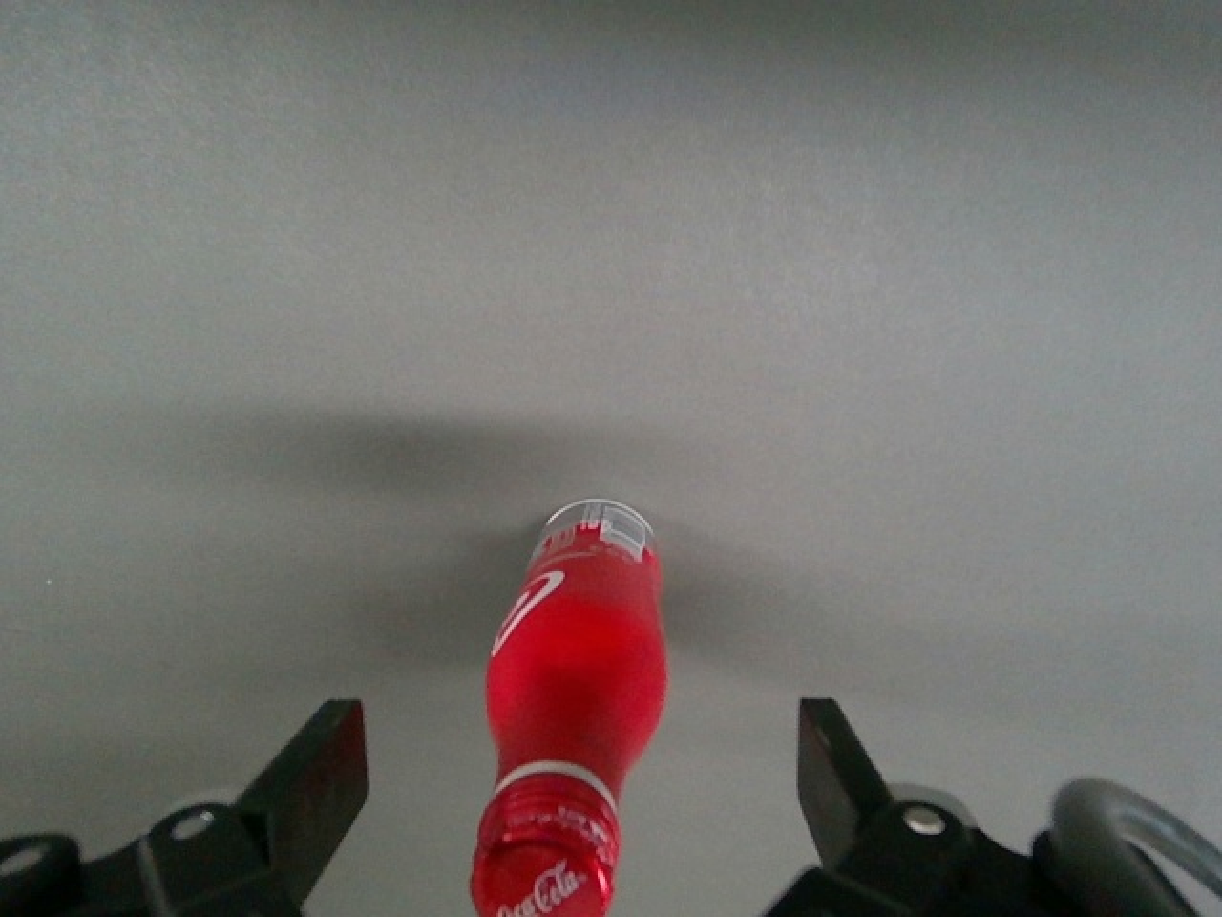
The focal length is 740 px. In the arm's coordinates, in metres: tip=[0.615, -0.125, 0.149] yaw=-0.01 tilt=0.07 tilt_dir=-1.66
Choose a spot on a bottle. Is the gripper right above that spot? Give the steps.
Bottle: at (575, 709)
Going straight down, the gripper lands at: (579, 669)
Offset right in the picture ≈ -0.001 m
Offset up in the picture ≈ -0.006 m
Picture right, in the arm's axes = (cos(yaw), sin(yaw)) = (cos(-0.01), sin(-0.01)) = (1.000, -0.010)
Picture up, in the arm's axes = (-sin(yaw), cos(yaw)) = (0.010, 1.000)
Move = offset right · picture right + offset up · picture up = -0.001 · (1.000, -0.010) + (-0.006) · (0.010, 1.000) = (-0.001, -0.006) m
New position = tip + move = (0.615, -0.125) + (-0.001, -0.006) = (0.614, -0.131) m
Length of the move = √((-0.001)² + (-0.006)²) = 0.006 m
Lined up (within 0.02 m)? 0.006 < 0.02, so yes
